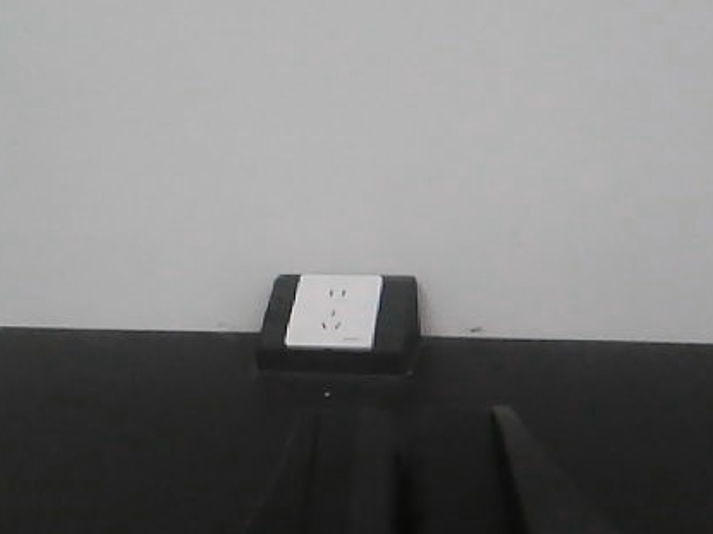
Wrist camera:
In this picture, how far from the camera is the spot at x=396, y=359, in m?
0.775
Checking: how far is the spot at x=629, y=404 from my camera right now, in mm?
694
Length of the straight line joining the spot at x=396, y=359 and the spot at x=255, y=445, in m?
0.158
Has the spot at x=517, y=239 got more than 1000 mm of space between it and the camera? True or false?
False.
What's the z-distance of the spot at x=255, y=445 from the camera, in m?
0.685
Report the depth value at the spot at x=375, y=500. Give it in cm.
9.6
